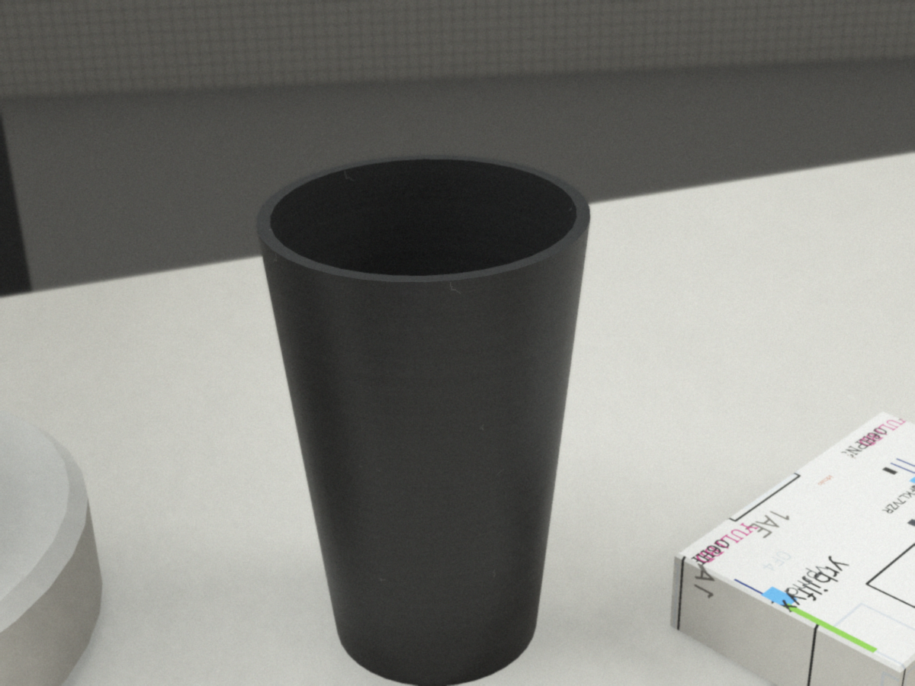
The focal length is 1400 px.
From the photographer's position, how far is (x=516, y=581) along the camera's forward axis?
1.080ft

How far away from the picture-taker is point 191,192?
3.16m

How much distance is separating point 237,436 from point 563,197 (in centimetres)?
16.7

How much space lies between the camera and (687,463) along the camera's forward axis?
0.42 metres

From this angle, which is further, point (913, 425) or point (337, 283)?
point (913, 425)

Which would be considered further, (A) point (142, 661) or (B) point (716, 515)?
(B) point (716, 515)

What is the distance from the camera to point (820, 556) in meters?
0.34

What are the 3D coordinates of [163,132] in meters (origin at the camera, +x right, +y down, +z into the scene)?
(-0.740, -0.531, 3.533)

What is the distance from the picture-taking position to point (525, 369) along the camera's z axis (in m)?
0.30

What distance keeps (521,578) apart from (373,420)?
0.202ft

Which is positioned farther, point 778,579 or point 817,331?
point 817,331

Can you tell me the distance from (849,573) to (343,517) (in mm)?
122

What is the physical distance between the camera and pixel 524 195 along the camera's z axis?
0.33 meters

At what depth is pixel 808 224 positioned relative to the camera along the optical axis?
58.4cm

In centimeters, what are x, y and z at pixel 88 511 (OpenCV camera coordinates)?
(-9.3, 4.3, 35.5)

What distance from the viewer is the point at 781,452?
0.43 metres

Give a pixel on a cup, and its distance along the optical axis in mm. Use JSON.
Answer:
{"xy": [428, 395], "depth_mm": 290}

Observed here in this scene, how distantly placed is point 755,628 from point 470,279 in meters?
0.12
